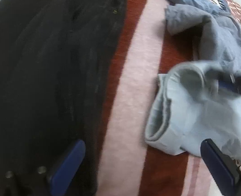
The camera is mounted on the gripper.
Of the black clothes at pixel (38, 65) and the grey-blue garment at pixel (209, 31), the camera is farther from the grey-blue garment.
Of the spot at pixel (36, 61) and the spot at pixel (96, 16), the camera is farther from the spot at pixel (96, 16).
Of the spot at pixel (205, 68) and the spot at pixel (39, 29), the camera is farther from the spot at pixel (205, 68).
